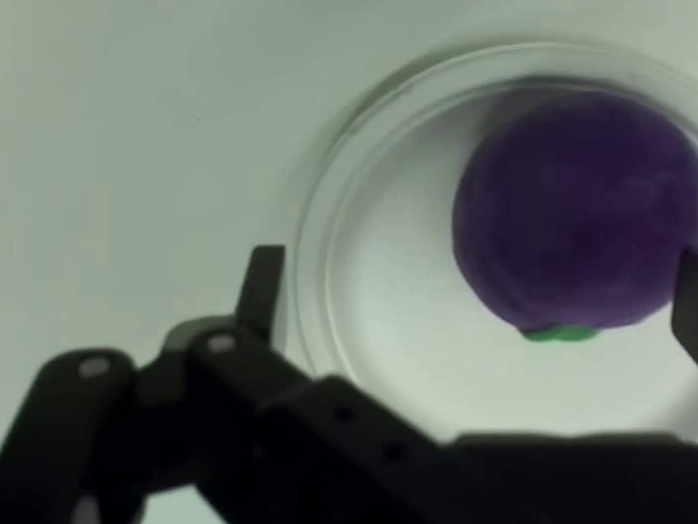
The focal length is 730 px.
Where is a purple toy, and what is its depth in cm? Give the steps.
Position in the image: (583, 209)
Endpoints: (568, 95), (592, 330)
Apparent span = sqrt((592 - 568)^2 + (330 - 95)^2) = 236 px
Actual span ≈ 7.2 cm
Distance from the camera = focal length * actual span / apparent span = 730 * 7.2 / 236 = 22.3 cm
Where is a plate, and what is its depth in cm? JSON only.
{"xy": [394, 307], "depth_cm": 28.7}
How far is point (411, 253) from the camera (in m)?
0.280
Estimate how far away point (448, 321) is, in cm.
28.3
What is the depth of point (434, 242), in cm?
27.6
